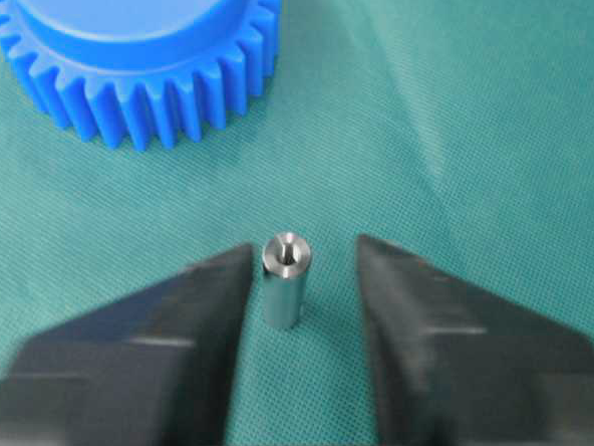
Q1. what is distance between point (x=466, y=190) and the shaft at (x=283, y=280)
Measure in centimeters. Answer in a sentence.
A1. My estimate is 8.1 cm.

Q2. what is distance between point (x=473, y=337) and point (x=276, y=135)
Measure in centimeters. Answer in a sentence.
A2. My estimate is 12.3 cm.

Q3. what is distance between point (x=439, y=113) and point (x=133, y=118)
Measure in centimeters. Answer in a sentence.
A3. My estimate is 9.7 cm.

Q4. what is distance between point (x=298, y=402) and point (x=247, y=94)
Measure in centimeters. Answer in a sentence.
A4. My estimate is 9.8 cm.

Q5. Along the viewing direction, how far away is the shaft at (x=283, y=280)? Measure in centimeters. Answer in a sentence.
A5. Its depth is about 14.7 cm.

